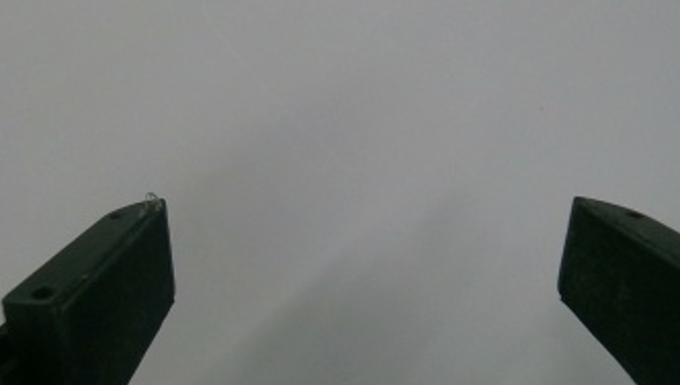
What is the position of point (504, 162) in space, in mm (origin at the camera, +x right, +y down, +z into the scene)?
(59, -11, 163)

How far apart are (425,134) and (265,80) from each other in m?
0.074

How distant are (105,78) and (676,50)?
0.811 feet

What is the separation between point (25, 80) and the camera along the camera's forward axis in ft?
0.689

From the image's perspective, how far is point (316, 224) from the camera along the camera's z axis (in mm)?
156

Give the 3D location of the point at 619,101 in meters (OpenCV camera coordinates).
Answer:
(0.106, -0.035, 0.173)

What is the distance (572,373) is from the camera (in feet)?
0.413

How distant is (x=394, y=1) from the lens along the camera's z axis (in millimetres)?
215

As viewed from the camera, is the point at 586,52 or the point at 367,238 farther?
the point at 586,52

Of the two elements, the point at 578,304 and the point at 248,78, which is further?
the point at 248,78

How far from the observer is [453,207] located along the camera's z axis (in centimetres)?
15.5

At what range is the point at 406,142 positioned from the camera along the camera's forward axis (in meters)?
0.171

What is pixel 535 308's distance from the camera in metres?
0.136

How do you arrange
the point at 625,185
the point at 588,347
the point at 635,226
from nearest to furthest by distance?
1. the point at 635,226
2. the point at 588,347
3. the point at 625,185

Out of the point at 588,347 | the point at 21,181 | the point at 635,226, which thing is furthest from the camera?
the point at 21,181

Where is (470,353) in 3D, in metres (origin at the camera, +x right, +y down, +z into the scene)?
(0.038, 0.047, 0.131)

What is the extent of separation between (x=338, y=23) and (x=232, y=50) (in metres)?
0.052

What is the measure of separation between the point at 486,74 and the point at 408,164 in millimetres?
55

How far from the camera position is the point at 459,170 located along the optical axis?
16.3 centimetres

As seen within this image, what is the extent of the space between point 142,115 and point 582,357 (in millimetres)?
186

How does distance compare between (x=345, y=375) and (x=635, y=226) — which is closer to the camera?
(x=635, y=226)

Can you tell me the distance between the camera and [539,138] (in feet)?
0.549

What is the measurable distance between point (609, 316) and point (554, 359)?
49 mm
